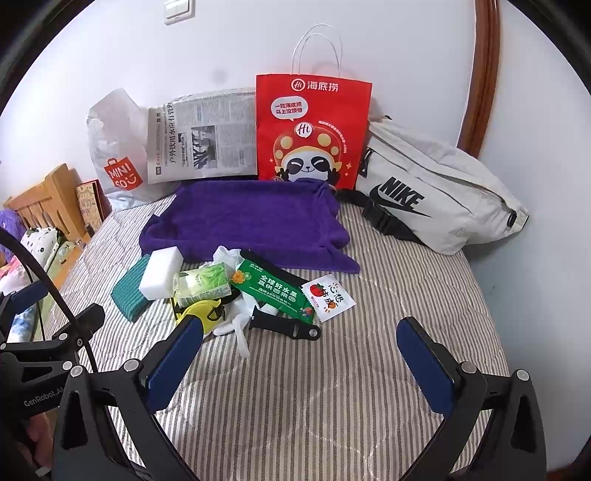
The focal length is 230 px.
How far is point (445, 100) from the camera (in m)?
0.422
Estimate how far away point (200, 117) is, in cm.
40.3
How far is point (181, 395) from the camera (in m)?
0.214
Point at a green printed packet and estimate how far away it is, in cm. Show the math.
Pixel: (251, 278)
Edge pixels: (236, 270), (313, 314)
Size in the image = sqrt((313 - 236)**2 + (314 - 270)**2) = 89 px
Real size ~ 12.3 cm
Distance from the camera = focal length * real size / size in the image = 230 * 12.3 / 89 = 31.8 cm
